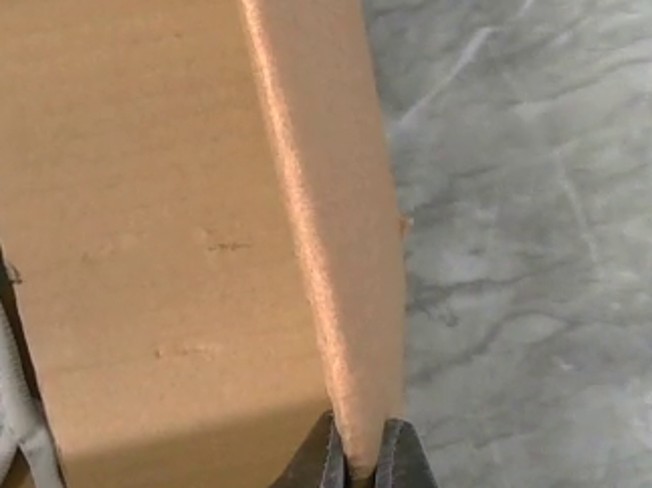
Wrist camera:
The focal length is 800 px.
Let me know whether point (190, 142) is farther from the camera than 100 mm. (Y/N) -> Y
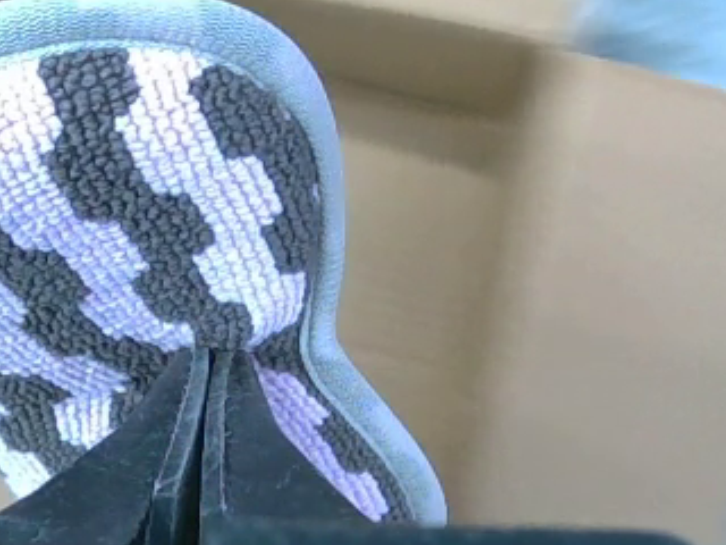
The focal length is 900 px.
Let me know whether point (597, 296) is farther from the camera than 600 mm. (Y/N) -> N
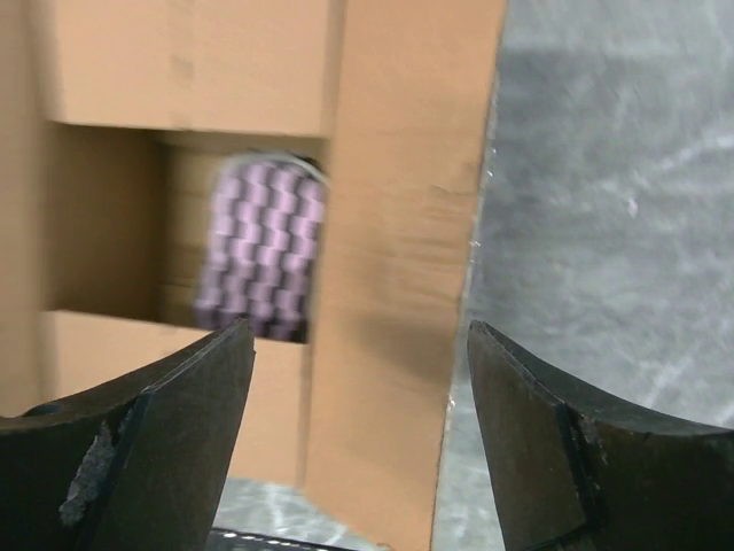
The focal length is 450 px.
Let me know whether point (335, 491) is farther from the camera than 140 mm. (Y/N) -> Y
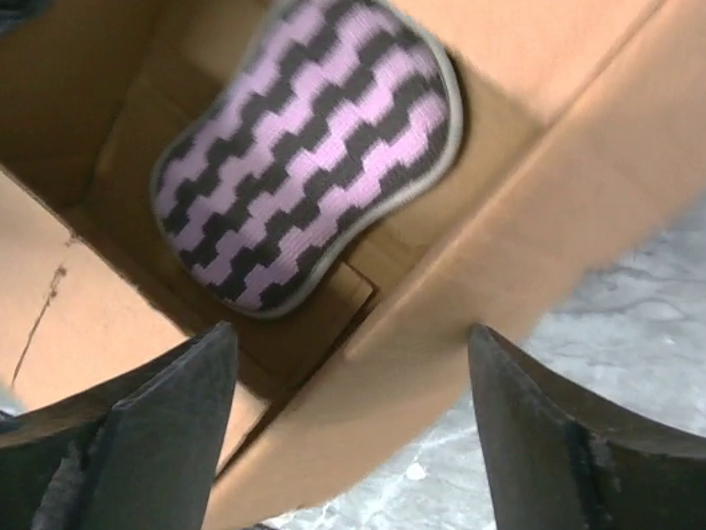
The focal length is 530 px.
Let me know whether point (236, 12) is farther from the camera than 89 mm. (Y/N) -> Y
